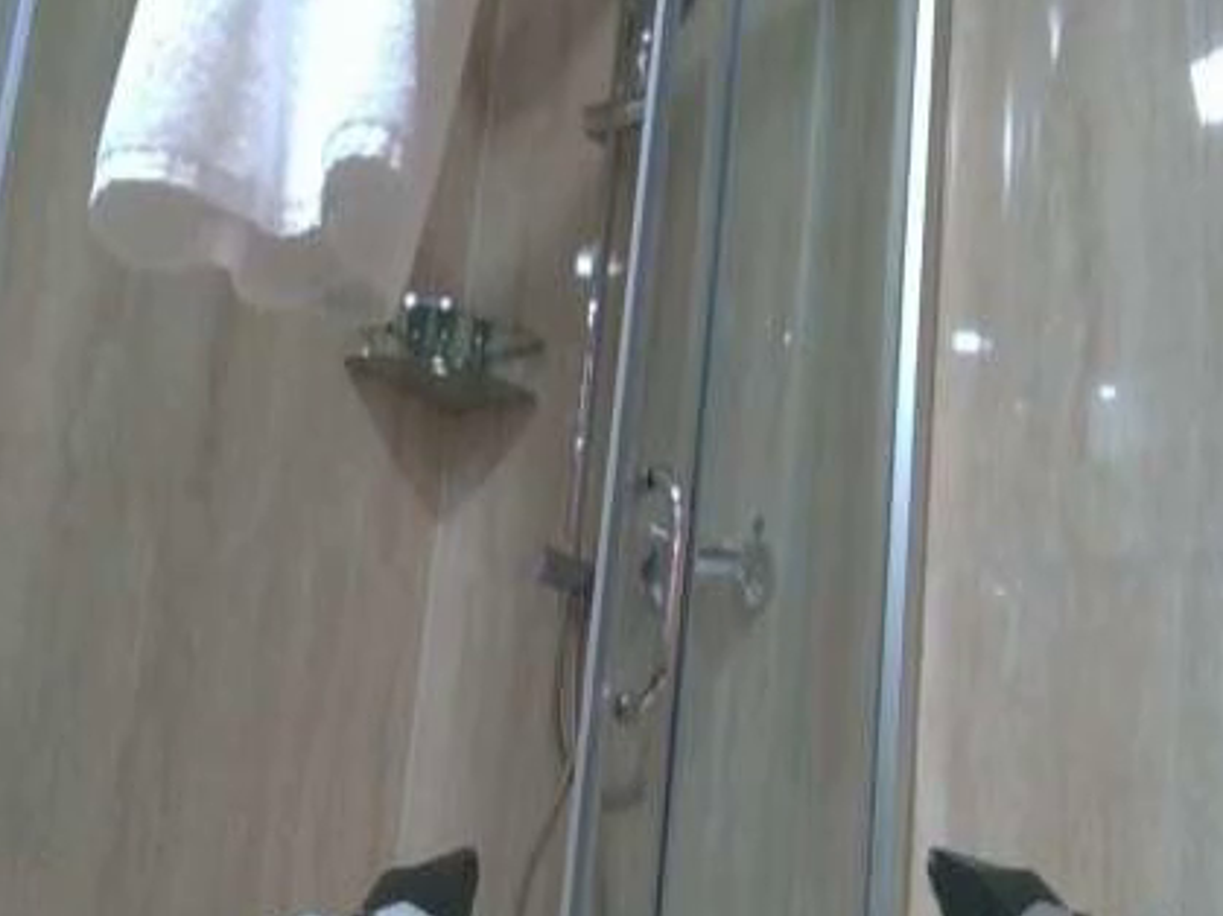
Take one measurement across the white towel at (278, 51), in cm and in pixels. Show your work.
Physical span ≈ 18.5 cm
Edges: (134, 15), (457, 96)
Apparent span = √((457 − 134)² + (96 − 15)²) = 333 px
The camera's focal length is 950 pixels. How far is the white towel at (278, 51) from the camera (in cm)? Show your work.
Depth = focal length × physical span / apparent span = 950 × 18.5 / 333 = 52.8 cm
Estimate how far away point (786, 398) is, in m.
1.22
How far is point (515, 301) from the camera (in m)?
1.59
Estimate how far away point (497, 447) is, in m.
1.57
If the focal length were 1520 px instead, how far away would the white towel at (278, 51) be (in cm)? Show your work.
Depth = focal length × physical span / apparent span = 1520 × 18.5 / 333 = 84.4 cm
